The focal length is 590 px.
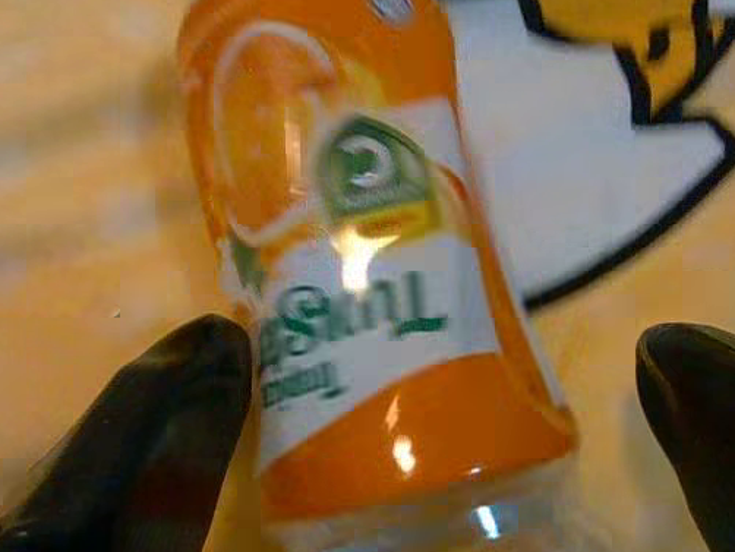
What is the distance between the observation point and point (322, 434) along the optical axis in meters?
0.087

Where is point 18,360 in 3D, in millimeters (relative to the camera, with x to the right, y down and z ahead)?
(-65, 16, 114)

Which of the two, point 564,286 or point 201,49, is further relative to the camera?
point 564,286

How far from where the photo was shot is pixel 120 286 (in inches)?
4.86

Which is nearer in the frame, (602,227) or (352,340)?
(352,340)

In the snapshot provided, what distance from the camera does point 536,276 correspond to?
13.5cm

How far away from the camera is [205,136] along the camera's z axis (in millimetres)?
109

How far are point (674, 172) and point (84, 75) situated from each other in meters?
0.147

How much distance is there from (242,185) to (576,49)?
0.112 m

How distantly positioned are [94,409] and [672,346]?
0.081m

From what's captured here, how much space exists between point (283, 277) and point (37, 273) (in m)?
0.058

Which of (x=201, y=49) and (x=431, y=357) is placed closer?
(x=431, y=357)

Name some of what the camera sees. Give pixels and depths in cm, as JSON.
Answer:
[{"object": "orange label", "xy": [374, 280], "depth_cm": 9.2}]

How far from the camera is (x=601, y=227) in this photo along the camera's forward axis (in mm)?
143

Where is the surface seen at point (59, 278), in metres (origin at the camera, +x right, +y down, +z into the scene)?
(-0.061, 0.001, 0.122)

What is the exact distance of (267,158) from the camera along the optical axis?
0.101 metres

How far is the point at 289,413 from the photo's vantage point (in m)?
0.091

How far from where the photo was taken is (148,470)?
0.218 feet
